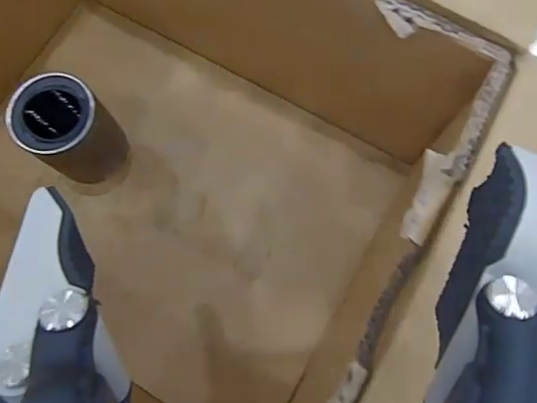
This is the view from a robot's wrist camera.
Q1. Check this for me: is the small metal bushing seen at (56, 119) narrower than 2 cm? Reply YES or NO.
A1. NO.

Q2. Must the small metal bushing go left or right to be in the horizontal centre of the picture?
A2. Right.

